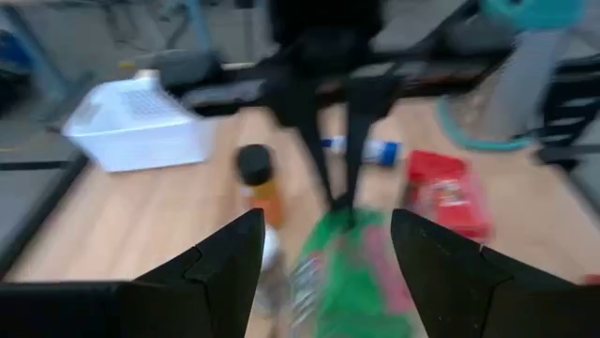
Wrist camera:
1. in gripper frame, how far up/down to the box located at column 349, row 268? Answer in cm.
2.9 cm down
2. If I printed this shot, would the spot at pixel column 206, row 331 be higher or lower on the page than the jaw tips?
lower
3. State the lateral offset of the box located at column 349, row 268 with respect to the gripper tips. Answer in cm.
1.0 cm to the right
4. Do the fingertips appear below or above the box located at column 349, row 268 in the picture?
above
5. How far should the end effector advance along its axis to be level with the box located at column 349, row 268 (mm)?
13 mm
